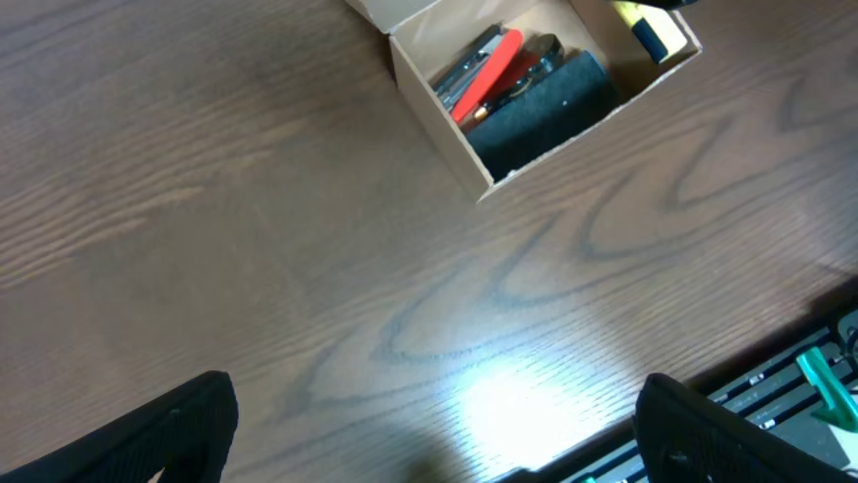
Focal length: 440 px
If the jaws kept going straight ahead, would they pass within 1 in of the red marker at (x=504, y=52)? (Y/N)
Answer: N
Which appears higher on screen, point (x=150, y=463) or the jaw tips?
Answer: the jaw tips
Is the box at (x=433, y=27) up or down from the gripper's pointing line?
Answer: up
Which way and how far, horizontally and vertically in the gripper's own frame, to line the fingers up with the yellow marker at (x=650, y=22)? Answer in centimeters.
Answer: right 16.1; up 7.8
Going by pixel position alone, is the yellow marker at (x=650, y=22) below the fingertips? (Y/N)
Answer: N
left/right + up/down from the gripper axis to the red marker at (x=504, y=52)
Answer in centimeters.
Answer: right 6.5; up 5.3
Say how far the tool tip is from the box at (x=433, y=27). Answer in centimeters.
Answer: 32.2
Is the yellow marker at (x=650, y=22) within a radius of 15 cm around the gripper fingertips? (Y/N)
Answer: N
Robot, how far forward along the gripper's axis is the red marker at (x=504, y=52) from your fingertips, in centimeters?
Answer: 35.9
